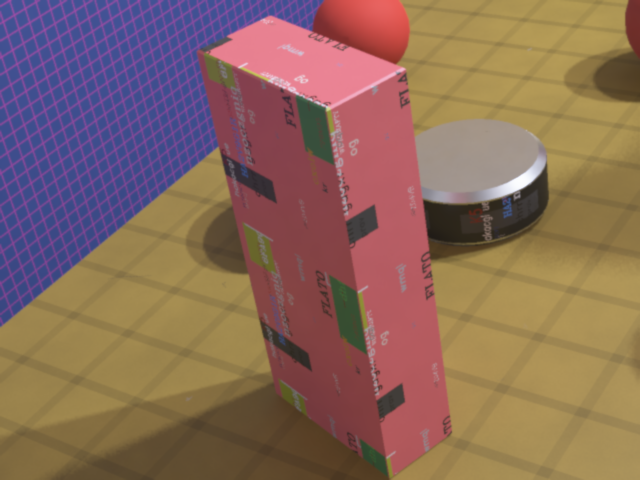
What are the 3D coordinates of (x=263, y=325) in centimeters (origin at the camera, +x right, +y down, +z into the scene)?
(-2.6, 3.9, 55.6)

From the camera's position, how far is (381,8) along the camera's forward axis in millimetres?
800

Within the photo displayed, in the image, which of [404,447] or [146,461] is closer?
[404,447]

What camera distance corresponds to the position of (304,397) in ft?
1.828

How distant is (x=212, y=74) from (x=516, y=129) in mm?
255

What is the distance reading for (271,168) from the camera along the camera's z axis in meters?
0.476

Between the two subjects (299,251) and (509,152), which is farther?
(509,152)

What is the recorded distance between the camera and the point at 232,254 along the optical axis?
2.251 feet

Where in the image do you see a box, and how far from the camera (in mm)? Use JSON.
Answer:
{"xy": [333, 234], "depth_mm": 461}

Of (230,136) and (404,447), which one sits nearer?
(230,136)

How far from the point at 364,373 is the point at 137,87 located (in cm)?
52.2

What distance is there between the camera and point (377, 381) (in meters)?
0.495

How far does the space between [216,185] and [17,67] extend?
0.200 meters

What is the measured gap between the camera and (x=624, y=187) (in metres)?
0.680

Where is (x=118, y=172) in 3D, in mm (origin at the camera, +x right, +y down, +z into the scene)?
(-160, -54, 962)

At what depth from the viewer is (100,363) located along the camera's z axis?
62.3 cm

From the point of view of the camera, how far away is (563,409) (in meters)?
0.544

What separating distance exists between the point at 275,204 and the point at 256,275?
0.057m
